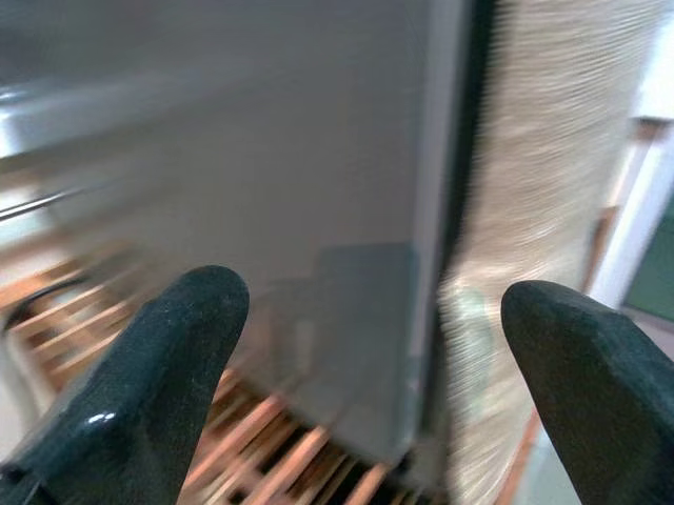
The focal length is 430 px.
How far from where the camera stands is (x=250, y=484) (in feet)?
0.863

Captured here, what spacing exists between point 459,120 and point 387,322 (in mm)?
83

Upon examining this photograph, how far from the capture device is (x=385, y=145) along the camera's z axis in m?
0.131

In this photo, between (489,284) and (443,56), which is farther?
(489,284)

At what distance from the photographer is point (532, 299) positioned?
90mm

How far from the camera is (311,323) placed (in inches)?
8.04

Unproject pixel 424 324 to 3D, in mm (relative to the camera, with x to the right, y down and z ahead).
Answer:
(31, 25, 156)

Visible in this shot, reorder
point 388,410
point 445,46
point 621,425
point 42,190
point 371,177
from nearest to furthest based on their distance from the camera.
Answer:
point 621,425
point 445,46
point 371,177
point 388,410
point 42,190

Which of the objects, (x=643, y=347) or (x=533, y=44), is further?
(x=533, y=44)

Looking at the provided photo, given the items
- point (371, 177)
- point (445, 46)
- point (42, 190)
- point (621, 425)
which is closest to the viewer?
point (621, 425)

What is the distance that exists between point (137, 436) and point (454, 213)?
0.106 m

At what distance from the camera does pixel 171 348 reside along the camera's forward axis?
0.212 feet

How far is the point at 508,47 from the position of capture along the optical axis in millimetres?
111

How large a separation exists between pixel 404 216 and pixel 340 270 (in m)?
0.044

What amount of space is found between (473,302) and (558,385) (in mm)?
68

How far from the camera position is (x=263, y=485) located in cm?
26.3

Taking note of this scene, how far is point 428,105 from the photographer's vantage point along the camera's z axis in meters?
0.117

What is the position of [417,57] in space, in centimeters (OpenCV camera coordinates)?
(2.1, -5.3, 11.3)

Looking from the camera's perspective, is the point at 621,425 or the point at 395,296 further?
the point at 395,296

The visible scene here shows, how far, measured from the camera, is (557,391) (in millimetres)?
80

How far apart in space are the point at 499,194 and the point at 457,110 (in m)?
0.033

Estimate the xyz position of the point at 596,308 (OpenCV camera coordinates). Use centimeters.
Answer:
(4.7, 1.0, 7.7)
